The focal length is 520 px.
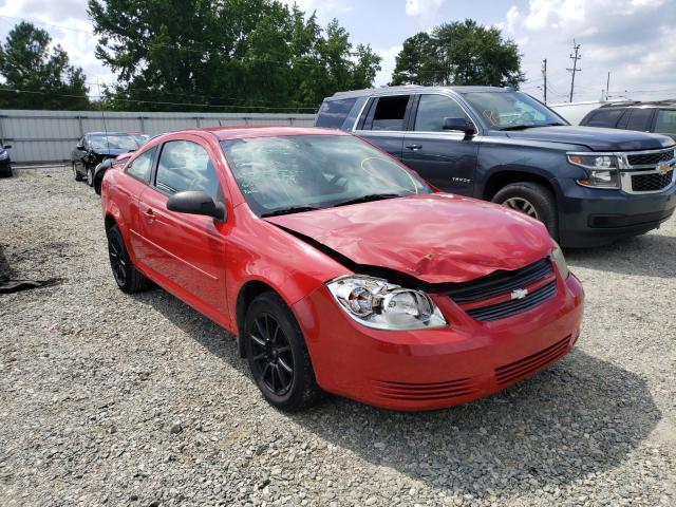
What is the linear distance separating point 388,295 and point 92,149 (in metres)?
12.7

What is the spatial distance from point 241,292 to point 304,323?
2.11 ft

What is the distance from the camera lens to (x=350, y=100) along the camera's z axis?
7.88 m

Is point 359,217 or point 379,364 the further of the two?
point 359,217

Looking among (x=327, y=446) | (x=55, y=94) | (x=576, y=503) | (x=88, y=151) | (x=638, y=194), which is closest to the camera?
(x=576, y=503)

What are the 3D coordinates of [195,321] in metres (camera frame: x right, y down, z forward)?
(-1.19, 0.57, 4.34)

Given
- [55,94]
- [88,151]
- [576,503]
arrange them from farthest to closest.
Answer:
[55,94], [88,151], [576,503]

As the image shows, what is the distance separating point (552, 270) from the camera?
2.88m

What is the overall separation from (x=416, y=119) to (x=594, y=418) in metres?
4.98

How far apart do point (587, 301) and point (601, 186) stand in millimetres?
1581

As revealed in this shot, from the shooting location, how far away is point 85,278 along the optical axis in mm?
5680

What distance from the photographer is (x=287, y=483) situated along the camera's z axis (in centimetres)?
239

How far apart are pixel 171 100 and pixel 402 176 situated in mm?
45707

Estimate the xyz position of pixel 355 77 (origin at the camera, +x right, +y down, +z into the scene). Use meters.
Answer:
(1.94, -19.53, 57.38)

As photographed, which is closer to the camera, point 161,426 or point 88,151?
point 161,426

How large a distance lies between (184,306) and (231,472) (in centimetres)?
247

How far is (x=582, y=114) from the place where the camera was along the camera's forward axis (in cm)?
1271

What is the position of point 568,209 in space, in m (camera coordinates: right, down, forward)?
(2.44, -0.46, 5.47)

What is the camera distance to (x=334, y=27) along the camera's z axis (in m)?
56.2

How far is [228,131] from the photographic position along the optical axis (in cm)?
388

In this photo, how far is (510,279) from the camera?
2627 millimetres

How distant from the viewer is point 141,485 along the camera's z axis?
2418 mm

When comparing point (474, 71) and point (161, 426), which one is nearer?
point (161, 426)
